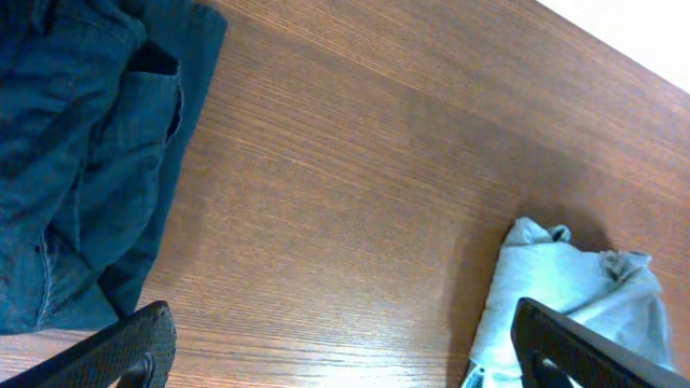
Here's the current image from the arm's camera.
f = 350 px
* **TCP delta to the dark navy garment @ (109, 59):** Left by 11.9 centimetres, then up by 5.7 centimetres, then forward by 11.5 centimetres
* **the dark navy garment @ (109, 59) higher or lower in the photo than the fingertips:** Higher
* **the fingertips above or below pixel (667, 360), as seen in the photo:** Above
